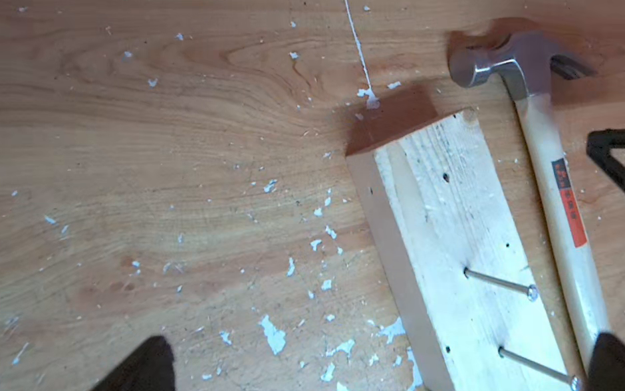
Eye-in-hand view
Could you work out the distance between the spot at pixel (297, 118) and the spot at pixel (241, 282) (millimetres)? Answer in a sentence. The distance from the spot at pixel (297, 118) to the spot at pixel (241, 282) is 91 millimetres.
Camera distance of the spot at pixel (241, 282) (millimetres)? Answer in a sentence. Looking through the camera, the spot at pixel (241, 282) is about 260 millimetres away.
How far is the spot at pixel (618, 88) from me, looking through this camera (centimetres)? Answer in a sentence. Relative to the camera, the spot at pixel (618, 88) sits at a depth of 37.1 centimetres.
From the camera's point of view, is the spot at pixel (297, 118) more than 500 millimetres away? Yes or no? No.
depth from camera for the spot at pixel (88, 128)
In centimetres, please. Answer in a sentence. In camera coordinates, the spot at pixel (88, 128) has a depth of 23.7 centimetres.
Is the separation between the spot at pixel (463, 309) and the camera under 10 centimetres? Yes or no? No.
